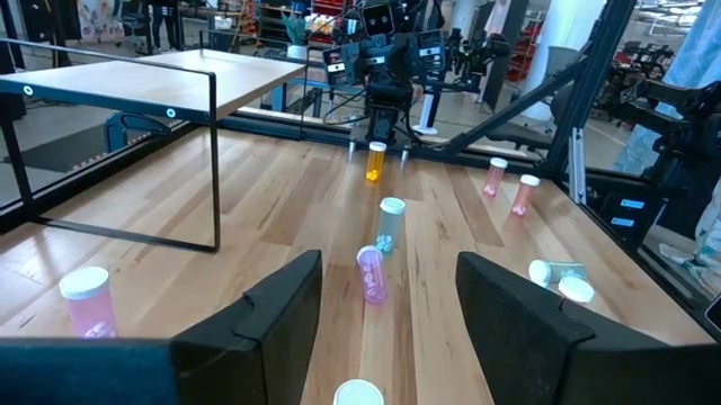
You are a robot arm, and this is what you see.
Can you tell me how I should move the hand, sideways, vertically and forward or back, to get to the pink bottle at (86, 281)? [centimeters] 19.0 left, 7.1 down and 10.6 forward
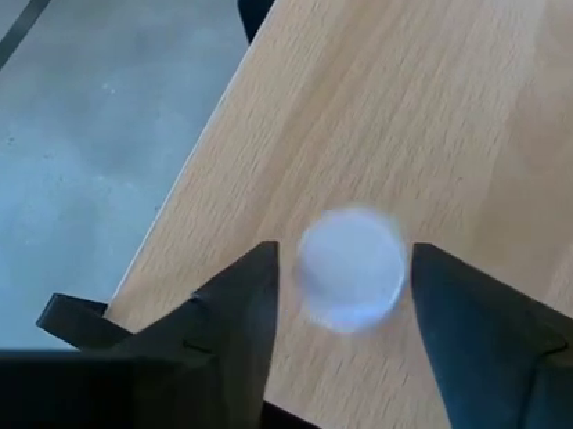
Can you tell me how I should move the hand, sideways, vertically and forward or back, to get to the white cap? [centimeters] 0.1 left, 0.9 up and 0.7 back
